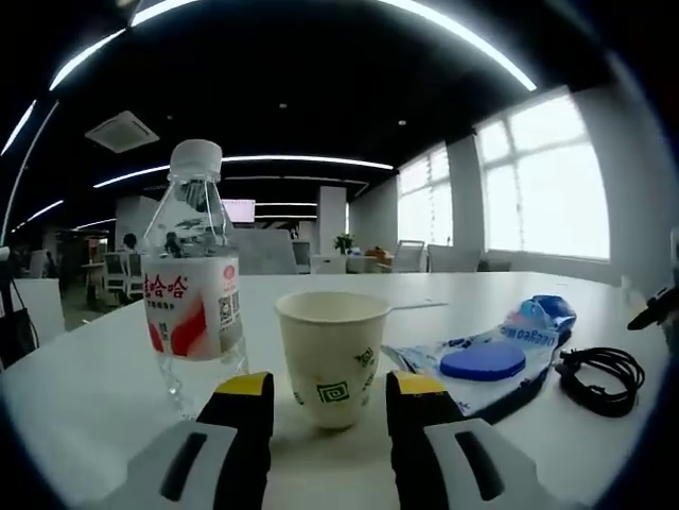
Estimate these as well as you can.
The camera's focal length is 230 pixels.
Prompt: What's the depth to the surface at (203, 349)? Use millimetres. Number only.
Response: 90

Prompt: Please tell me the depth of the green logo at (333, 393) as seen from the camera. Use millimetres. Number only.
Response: 113

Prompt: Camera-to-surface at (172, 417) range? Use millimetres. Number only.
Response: 107

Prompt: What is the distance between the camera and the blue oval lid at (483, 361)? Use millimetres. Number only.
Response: 163

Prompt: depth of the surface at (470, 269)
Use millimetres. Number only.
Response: 1773

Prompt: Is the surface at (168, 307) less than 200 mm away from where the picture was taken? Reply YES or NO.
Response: YES.

